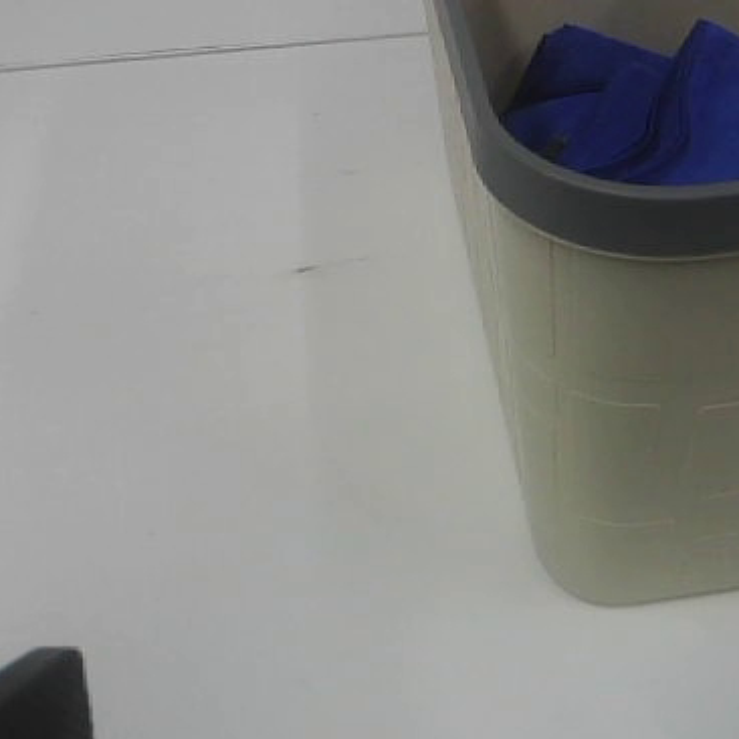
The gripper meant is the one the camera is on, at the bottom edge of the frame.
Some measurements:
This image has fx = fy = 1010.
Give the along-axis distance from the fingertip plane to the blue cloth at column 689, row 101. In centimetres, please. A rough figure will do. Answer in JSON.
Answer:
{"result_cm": 39}
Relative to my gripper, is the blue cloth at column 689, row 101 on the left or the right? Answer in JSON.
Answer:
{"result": "right"}
